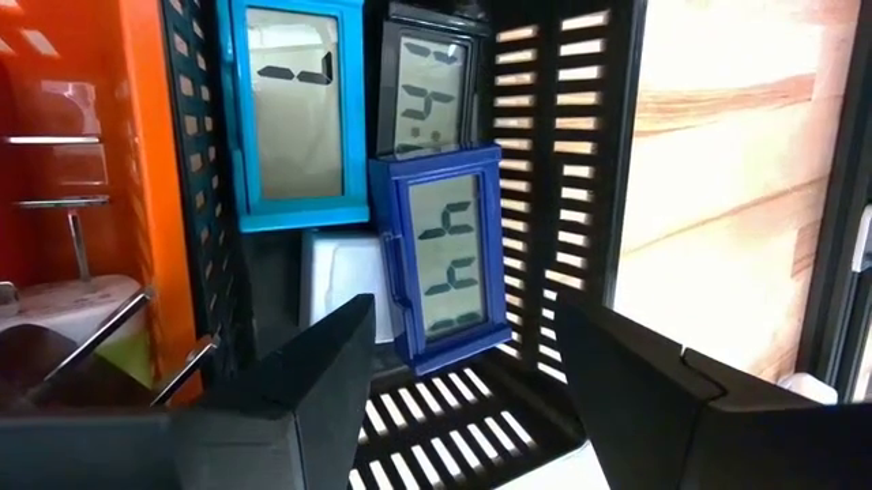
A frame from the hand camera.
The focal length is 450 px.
A point further along the ray from the teal clock @ (x=296, y=112) past the dark blue digital clock @ (x=439, y=256) lies on which side of the dark blue digital clock @ (x=439, y=256), right or left? Format: JSON
Answer: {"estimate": "right"}
If detections are sorted by top-left-origin y in ascending order, which comes first, the black-framed clock @ (x=424, y=83) or the dark blue digital clock @ (x=439, y=256)? Format: JSON
Answer: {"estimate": "the black-framed clock"}
If the dark blue digital clock @ (x=439, y=256) were pushed straight toward the teal clock @ (x=296, y=112), which way would it move from the camera's view, left or right? Format: JSON
Answer: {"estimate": "left"}
Rotating the picture 90 degrees counterclockwise, which would sit farther left, the teal clock @ (x=296, y=112) or the dark blue digital clock @ (x=439, y=256)? Format: JSON
Answer: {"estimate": "the teal clock"}
